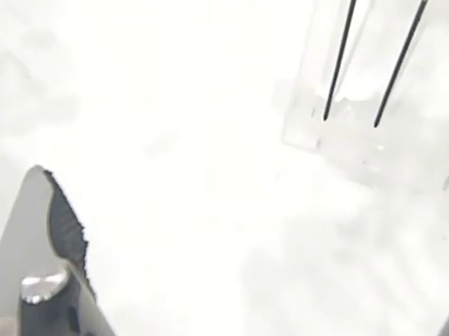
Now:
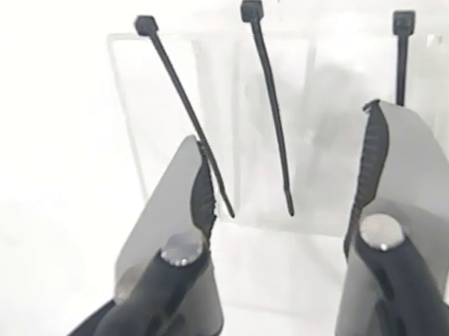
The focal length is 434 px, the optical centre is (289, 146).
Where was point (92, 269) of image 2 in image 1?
[169, 149]
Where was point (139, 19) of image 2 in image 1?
out of view
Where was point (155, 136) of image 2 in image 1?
[284, 39]
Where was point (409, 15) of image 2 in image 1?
out of view
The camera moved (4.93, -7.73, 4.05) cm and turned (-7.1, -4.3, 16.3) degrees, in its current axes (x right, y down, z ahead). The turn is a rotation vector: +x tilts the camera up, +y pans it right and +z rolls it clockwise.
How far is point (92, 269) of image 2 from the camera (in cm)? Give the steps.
Match in image 1: (169, 149)
Lens distortion: too large to triangulate
Estimated depth: about 22.3 cm
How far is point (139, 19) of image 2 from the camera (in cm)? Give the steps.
Match in image 1: out of view, so can't triangulate
Estimated depth: about 10.3 cm
